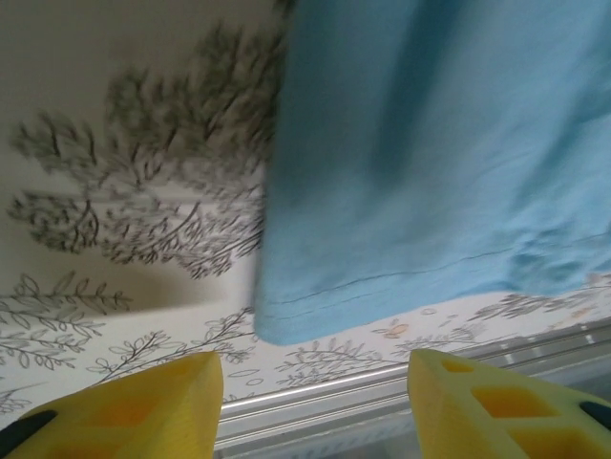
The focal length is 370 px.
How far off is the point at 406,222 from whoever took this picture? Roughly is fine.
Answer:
From the viewpoint of this photo, the point at 406,222 is 10 cm away.
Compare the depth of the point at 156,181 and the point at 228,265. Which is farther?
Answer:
Between the point at 156,181 and the point at 228,265, the object deeper in the scene is the point at 228,265.
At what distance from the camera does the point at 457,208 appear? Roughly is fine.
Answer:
The point at 457,208 lies at roughly 10 cm from the camera.
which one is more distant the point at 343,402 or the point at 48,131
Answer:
Given the point at 343,402 and the point at 48,131, the farther one from the lens is the point at 343,402.
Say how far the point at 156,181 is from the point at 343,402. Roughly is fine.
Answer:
Taking depth into account, the point at 156,181 and the point at 343,402 are 17 cm apart.
